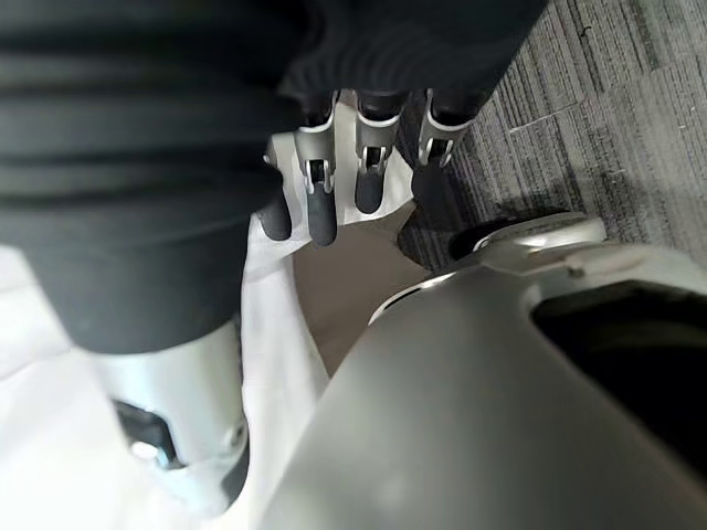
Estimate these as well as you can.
Give the pixel coordinates of the grey carpet.
Answer:
(597, 112)
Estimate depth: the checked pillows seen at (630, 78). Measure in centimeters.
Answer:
No checked pillows in this image
